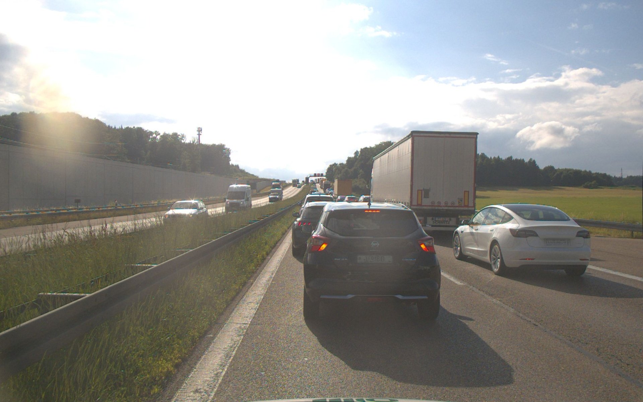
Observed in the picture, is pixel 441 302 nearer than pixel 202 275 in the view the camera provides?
Yes

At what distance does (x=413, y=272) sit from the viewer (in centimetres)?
662

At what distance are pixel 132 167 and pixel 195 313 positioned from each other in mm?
72087

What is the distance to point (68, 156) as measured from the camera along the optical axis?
54312mm

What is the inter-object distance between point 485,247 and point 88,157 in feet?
184

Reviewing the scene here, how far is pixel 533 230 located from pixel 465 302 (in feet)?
10.6

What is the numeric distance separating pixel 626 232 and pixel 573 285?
18108 mm

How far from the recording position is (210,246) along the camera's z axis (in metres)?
9.30

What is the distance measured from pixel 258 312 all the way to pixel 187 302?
4.58ft

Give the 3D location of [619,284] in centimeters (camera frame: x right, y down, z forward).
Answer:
(543, 154, 1003)

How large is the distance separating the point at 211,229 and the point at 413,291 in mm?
6653

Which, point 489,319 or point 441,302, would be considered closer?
point 489,319

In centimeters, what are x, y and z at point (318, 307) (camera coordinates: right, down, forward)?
(-9, 128, 659)

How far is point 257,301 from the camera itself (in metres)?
8.01

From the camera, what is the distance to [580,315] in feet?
24.0

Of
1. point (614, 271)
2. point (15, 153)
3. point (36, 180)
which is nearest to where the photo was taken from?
point (614, 271)

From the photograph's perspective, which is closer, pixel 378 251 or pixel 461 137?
pixel 378 251

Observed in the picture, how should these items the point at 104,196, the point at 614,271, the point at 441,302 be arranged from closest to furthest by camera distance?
the point at 441,302, the point at 614,271, the point at 104,196

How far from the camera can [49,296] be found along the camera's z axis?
13.6 feet

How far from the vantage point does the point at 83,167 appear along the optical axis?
58.2 meters

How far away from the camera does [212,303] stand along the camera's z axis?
741cm

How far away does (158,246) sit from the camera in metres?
8.73

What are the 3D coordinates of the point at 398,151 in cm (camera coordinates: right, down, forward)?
(322, -196, 2438)
